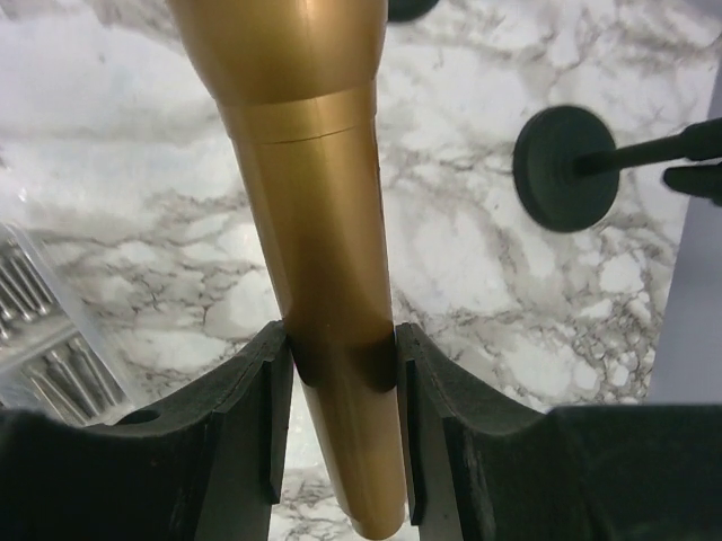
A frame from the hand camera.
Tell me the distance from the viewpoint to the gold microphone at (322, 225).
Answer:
0.104 m
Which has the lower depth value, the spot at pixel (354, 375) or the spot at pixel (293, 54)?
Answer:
the spot at pixel (293, 54)
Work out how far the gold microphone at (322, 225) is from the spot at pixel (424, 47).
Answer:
0.289 m
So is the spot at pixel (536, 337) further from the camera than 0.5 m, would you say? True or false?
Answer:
false
